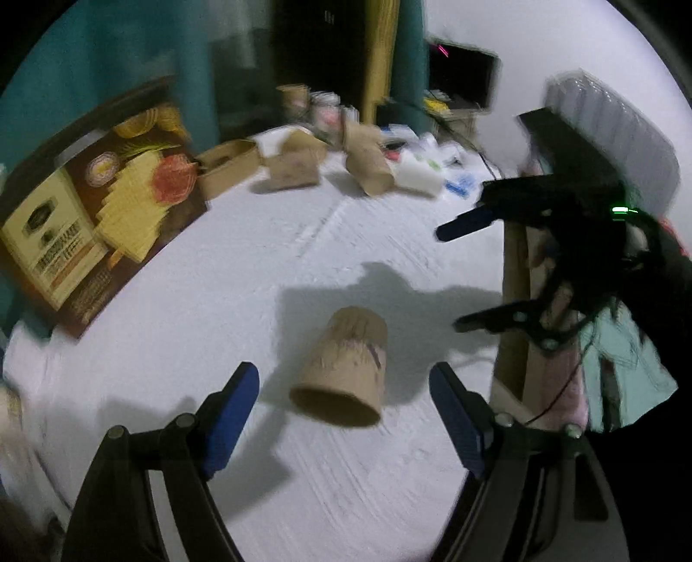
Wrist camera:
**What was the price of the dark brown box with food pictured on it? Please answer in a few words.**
The photo cannot tell.

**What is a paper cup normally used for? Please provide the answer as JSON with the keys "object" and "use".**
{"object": "paper cup", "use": "holding drinks"}

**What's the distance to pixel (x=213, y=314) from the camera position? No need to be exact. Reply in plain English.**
About 28 centimeters.

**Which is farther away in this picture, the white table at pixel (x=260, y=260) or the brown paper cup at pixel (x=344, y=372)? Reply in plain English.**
The white table is more distant.

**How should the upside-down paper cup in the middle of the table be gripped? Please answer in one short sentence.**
It should be gripped gently by its sides so that the thin wall is not crushed.

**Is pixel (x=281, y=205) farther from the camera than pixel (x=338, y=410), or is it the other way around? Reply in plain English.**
Pixel (x=281, y=205), I'd say.

